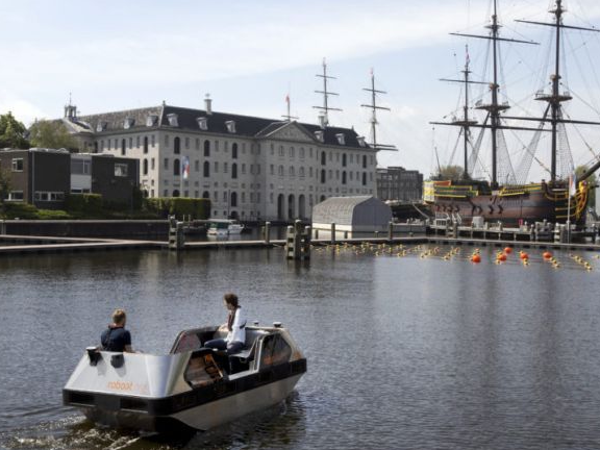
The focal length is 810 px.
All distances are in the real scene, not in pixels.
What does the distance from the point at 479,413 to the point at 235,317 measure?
18.1 feet

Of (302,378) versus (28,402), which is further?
(302,378)

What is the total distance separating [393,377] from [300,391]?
2752mm

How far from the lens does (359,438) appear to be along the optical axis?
49.9 feet

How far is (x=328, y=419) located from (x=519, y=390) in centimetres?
535

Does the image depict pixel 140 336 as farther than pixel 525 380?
Yes

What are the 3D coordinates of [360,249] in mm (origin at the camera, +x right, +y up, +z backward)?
(5816, -2347, -77272)

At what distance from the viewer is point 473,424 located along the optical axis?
638 inches

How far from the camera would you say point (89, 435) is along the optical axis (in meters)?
14.8

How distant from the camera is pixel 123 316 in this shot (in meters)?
15.2

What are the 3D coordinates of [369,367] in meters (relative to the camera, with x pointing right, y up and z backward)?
(1.82, -3.75, -21.28)

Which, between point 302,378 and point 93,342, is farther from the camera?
point 93,342

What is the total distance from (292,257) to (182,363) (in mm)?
46951

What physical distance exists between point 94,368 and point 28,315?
1598 centimetres

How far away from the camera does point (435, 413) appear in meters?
17.0

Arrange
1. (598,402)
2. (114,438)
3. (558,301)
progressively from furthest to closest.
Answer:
(558,301) > (598,402) > (114,438)

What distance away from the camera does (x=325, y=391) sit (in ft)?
61.6

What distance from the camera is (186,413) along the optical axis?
47.0ft

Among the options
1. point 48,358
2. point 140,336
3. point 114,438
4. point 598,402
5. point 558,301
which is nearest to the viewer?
point 114,438

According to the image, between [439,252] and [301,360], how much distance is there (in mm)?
58187

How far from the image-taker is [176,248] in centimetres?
6777

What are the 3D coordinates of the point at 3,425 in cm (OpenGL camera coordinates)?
(-560, -379, -1529)

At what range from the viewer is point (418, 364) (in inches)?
860
